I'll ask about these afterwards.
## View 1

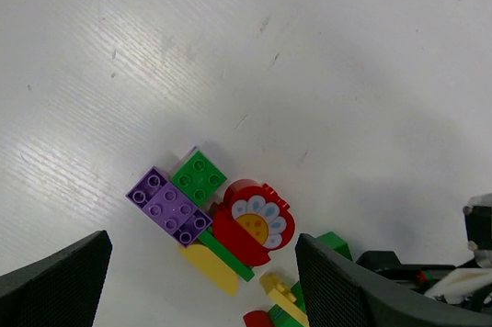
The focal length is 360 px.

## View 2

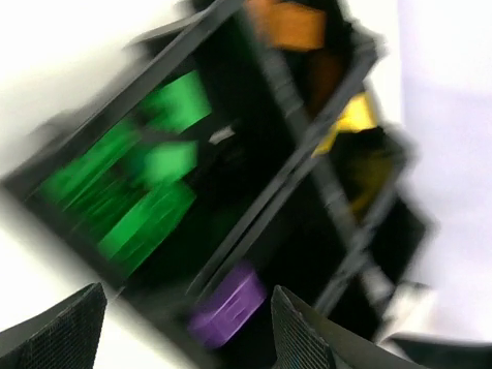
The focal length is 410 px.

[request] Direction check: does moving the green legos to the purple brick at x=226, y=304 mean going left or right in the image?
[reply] right
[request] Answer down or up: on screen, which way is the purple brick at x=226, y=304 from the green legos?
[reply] down
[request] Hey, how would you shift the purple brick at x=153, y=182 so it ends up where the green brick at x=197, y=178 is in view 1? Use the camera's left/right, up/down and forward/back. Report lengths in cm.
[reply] 3.4 centimeters right, 0.4 centimeters up, 0.0 centimeters forward
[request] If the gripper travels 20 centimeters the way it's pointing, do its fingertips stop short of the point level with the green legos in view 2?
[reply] nope
